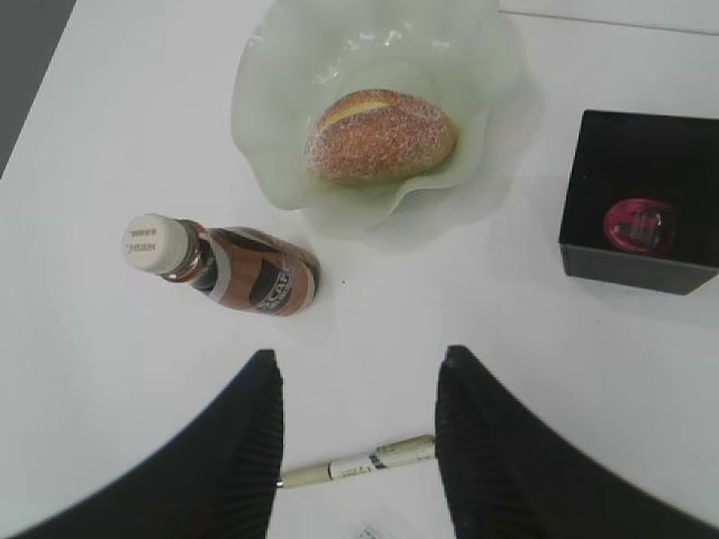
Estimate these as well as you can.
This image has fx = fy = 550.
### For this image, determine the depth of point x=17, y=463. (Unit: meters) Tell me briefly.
Relative to the camera, point x=17, y=463 sits at a depth of 0.524 m.

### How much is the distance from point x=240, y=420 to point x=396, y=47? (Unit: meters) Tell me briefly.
The Euclidean distance from point x=240, y=420 to point x=396, y=47 measures 0.420 m.

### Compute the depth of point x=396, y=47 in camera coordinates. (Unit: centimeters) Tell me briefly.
The distance between the lens and point x=396, y=47 is 45.7 cm.

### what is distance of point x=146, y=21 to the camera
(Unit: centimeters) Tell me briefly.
In camera coordinates, point x=146, y=21 has a depth of 57.1 cm.

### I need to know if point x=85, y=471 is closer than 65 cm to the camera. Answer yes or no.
yes

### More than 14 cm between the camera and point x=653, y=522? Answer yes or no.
no

